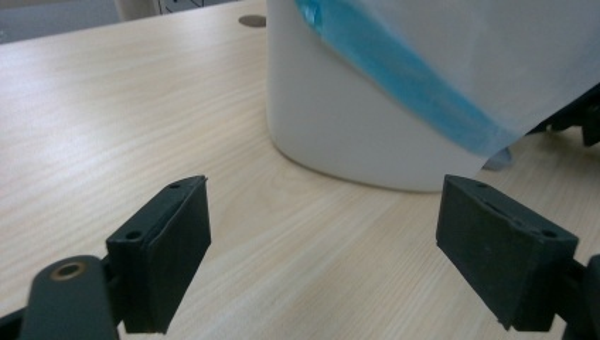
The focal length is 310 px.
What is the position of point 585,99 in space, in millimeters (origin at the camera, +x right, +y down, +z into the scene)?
(212, -52, 227)

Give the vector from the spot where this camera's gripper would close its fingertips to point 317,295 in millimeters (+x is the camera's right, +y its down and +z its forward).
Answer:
(0, 62, 58)

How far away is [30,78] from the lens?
284 millimetres

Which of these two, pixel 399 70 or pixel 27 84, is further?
pixel 27 84

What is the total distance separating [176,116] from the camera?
267 millimetres

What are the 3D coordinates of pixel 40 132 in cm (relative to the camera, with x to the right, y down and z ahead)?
(-20.2, -2.9, 23.6)

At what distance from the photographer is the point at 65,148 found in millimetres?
227

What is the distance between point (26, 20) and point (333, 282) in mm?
2294

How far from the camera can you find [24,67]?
297 millimetres

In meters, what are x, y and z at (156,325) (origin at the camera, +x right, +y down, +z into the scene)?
(-0.030, 0.033, 0.064)

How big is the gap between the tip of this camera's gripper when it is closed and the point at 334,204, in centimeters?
10.7

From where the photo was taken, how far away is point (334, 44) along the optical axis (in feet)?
0.51

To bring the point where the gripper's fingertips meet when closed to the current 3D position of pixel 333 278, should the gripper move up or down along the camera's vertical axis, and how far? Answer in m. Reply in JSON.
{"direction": "down", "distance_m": 0.056}

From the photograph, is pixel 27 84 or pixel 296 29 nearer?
pixel 296 29

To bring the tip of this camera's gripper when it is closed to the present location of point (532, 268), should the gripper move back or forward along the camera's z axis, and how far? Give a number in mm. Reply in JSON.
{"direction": "back", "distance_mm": 52}

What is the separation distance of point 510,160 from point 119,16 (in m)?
2.10

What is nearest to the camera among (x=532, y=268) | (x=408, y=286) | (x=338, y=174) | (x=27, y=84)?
(x=532, y=268)

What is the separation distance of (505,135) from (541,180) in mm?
118

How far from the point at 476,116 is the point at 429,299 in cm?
10.8

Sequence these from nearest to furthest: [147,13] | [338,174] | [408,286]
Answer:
[408,286], [338,174], [147,13]

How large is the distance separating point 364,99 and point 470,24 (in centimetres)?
6.3

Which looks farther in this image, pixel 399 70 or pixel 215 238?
pixel 215 238

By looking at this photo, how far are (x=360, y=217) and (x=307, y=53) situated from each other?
0.369 ft

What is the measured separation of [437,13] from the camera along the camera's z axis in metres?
0.14

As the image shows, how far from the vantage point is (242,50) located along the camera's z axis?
37.1 cm

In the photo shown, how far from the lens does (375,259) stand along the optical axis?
0.19 meters

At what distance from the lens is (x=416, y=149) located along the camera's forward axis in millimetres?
198
